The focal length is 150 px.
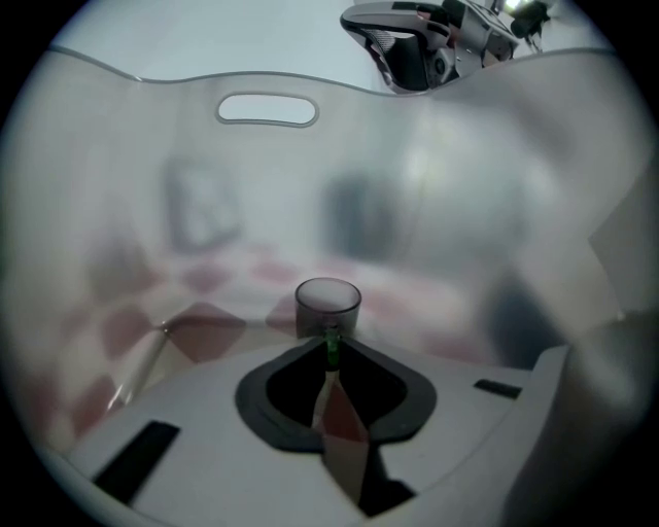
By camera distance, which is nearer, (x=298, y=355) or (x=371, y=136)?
(x=298, y=355)

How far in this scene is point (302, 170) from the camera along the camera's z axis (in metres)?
0.118

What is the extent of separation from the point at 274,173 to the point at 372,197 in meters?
0.088

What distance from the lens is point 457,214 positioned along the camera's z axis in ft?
0.477

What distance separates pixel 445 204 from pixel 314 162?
14.4cm

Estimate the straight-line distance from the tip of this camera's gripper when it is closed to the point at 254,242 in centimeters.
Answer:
10.4

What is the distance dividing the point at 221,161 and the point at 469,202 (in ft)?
0.837

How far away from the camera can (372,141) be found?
117 millimetres

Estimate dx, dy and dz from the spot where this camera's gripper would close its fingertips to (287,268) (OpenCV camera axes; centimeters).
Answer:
(-4.6, -4.8, 3.5)

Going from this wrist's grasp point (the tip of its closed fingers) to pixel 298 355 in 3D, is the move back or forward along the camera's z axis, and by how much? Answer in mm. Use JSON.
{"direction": "back", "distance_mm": 34}

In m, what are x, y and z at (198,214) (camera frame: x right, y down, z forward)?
(-0.113, -0.042, 0.110)

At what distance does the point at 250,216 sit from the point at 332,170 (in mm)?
80

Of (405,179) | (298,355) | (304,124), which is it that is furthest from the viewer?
(405,179)

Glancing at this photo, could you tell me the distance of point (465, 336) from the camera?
7.67 inches

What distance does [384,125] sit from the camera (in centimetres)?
11.1

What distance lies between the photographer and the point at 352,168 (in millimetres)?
124

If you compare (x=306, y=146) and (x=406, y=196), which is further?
(x=406, y=196)

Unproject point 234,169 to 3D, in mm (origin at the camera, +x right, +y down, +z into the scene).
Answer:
(-77, -76, 105)

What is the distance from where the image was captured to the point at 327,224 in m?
0.138

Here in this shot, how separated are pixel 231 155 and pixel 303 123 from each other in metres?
0.065

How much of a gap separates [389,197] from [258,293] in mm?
160

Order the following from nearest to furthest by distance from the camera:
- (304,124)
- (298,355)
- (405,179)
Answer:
(298,355) < (304,124) < (405,179)

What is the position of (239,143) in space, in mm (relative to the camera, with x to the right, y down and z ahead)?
(-72, -97, 98)

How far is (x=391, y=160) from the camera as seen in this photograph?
0.125 metres

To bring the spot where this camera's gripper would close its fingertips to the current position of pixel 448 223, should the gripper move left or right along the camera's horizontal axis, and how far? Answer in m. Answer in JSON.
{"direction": "right", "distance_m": 0.129}

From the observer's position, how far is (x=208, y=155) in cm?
9.5

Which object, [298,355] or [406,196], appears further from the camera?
[406,196]
